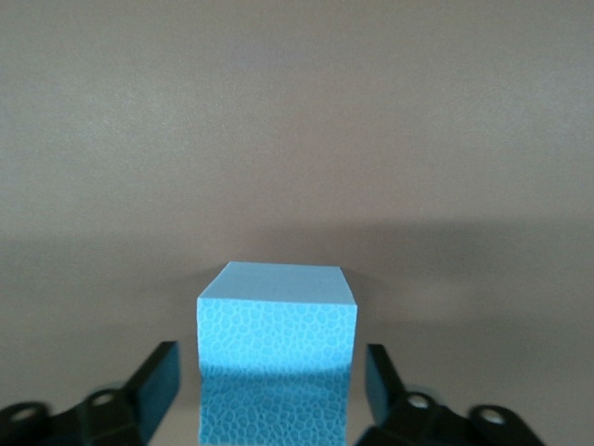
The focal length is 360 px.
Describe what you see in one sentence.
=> A light blue block with a pebbled texture on its front sits on a plain greyish-brown surface between the two black fingers of your gripper.
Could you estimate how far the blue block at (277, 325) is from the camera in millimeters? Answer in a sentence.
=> The camera is 131 mm from the blue block at (277, 325).
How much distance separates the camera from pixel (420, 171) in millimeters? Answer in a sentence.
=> It's 188 mm away.
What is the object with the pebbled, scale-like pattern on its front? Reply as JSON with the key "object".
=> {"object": "blue block"}
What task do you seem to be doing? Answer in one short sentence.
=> You seem to be grasping or releasing a blue block.
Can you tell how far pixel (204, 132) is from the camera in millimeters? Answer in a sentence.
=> I'd say 186 mm.
